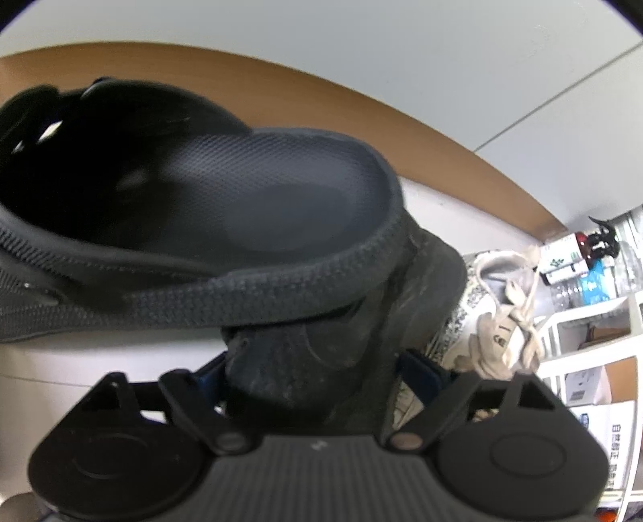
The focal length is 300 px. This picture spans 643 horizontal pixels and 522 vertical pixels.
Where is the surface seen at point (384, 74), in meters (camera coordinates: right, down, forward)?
(0.053, -0.171, 0.199)

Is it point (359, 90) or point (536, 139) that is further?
point (536, 139)

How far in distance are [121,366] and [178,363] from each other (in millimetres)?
48

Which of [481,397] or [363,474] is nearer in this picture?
[363,474]

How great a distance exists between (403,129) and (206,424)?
1.014ft

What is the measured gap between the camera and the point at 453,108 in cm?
23.1

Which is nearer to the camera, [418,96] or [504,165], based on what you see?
[418,96]

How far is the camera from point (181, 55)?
16.2cm

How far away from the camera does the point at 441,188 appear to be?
0.394 meters

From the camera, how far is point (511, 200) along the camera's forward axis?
409 mm

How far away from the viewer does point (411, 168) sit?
0.344 metres

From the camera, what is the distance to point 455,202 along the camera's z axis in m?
0.437

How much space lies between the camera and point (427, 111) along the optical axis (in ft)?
0.787

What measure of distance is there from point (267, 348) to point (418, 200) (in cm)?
35.7

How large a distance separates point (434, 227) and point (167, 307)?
15.05 inches

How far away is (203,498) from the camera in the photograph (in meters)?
0.040

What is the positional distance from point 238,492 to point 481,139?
14.20 inches

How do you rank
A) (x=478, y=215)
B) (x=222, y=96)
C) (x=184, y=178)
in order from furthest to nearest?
(x=478, y=215) > (x=222, y=96) > (x=184, y=178)

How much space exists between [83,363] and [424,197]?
1.478 ft

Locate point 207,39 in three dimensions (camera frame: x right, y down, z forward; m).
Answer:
(-0.081, -0.174, 0.150)

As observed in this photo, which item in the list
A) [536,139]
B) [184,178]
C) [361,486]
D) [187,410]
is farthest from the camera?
[536,139]

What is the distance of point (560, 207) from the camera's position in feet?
1.358

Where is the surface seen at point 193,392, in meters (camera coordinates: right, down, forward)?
(-0.037, 0.033, 0.078)
